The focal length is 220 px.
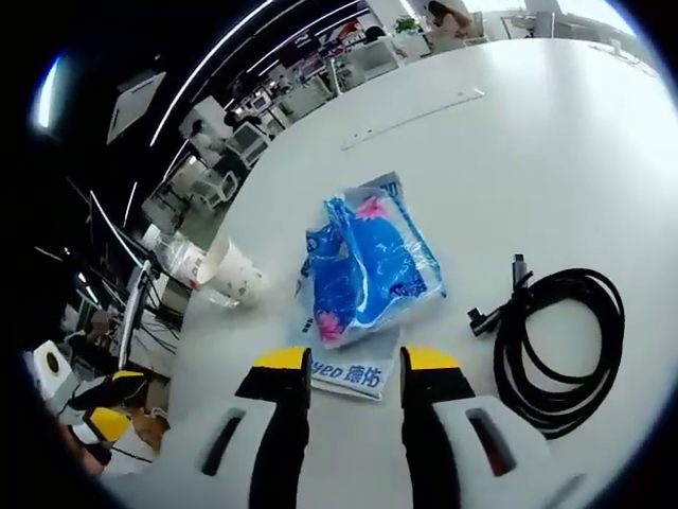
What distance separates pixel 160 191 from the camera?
355.9cm

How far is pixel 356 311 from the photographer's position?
0.141 m

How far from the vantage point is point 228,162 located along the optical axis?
2.765 meters

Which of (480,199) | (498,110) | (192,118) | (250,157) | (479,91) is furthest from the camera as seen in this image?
(192,118)

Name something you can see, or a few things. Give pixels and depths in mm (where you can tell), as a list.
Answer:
- black cable (558,347)
- blue snack bag (367,263): 173 mm

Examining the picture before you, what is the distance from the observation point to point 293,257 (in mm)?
292

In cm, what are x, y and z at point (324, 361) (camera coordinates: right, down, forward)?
(-2.0, 9.3, 16.6)

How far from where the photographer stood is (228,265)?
0.746ft

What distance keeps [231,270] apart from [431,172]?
0.259m

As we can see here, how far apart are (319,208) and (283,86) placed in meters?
4.060

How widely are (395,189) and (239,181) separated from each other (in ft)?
10.456

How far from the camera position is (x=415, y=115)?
34.5 cm

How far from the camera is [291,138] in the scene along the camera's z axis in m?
0.732

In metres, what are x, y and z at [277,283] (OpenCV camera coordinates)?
(-0.095, 0.047, 0.280)

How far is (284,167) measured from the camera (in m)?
0.553

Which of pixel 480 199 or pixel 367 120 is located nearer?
pixel 480 199

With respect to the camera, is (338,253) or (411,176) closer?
(338,253)

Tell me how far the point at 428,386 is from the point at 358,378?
86mm
